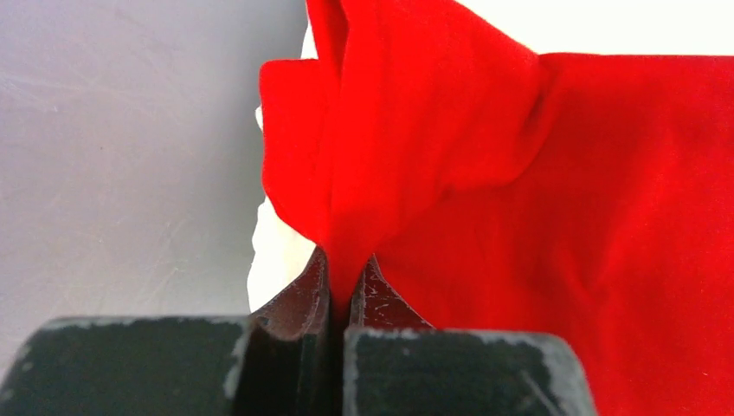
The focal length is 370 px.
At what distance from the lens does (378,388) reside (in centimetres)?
3.1

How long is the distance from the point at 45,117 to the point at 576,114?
9.35 inches

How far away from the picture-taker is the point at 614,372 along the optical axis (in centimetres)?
16.3

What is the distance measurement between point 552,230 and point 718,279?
66 millimetres

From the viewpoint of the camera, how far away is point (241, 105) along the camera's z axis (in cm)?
27.6

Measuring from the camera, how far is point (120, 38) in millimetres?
181

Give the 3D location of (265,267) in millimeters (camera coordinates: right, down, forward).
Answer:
(-56, 32, 209)

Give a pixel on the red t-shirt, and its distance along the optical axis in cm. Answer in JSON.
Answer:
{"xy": [563, 217], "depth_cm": 17.8}

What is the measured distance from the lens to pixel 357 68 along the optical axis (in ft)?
0.427

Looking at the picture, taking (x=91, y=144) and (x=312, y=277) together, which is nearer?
(x=312, y=277)

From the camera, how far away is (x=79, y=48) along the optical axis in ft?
0.537

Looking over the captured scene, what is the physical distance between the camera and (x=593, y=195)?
172 mm

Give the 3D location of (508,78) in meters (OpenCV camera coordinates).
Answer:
(0.064, -0.059, 0.166)

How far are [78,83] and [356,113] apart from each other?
13.3 cm

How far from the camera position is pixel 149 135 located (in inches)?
8.08

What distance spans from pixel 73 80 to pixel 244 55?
126 millimetres

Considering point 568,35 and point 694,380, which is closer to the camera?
point 694,380

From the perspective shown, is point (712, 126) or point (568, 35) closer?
point (712, 126)
